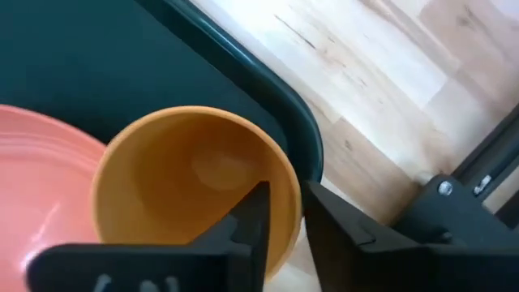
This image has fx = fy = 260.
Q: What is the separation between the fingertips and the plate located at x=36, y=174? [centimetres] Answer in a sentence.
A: The straight-line distance between the gripper tips and the plate located at x=36, y=174 is 18.9 cm.
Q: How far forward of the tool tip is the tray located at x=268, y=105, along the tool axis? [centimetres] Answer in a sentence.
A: The forward offset of the tray located at x=268, y=105 from the gripper's fingertips along the gripper's axis is 9.6 cm.
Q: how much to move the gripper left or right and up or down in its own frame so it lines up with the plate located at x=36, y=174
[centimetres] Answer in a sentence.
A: In the end effector's frame, pointing the fingers straight at the plate located at x=36, y=174 calls for a shift of 17.3 cm left and 2.7 cm down.
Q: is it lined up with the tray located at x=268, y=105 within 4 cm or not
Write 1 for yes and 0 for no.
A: 1
